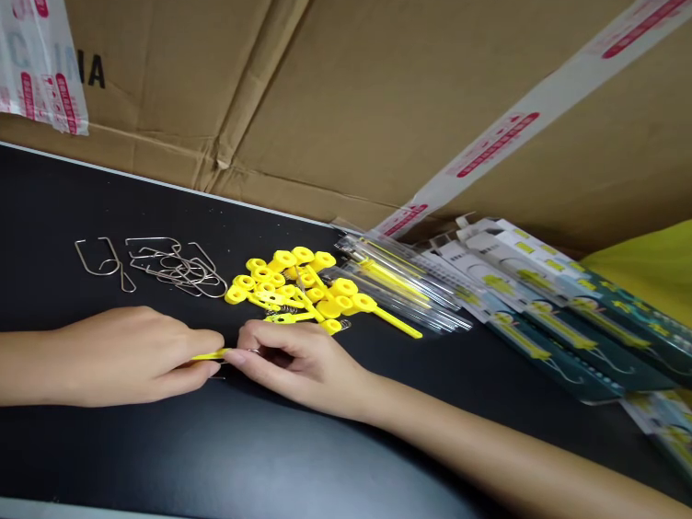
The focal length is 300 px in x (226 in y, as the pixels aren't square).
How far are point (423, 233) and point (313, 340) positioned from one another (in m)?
0.346

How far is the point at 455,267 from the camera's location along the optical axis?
46.6 centimetres

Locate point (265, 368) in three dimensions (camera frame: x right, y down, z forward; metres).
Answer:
(-0.047, 0.093, 0.194)

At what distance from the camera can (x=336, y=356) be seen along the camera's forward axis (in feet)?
0.715

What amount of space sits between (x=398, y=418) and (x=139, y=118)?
16.08 inches

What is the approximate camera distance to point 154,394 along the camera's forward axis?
143mm

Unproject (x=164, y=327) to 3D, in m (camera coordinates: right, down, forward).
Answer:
(-0.100, 0.055, 0.157)

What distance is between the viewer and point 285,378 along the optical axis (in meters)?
0.198

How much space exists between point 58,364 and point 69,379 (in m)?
0.012

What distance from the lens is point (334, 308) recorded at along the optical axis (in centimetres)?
32.7

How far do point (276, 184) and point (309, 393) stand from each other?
309 millimetres

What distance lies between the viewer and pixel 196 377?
0.170m

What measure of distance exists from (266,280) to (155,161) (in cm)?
23.5

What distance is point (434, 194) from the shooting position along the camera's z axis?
0.455 metres

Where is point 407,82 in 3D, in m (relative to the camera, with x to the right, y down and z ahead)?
(0.045, -0.202, 0.323)

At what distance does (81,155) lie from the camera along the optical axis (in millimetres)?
273

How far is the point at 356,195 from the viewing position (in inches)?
17.00

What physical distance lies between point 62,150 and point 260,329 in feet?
1.190
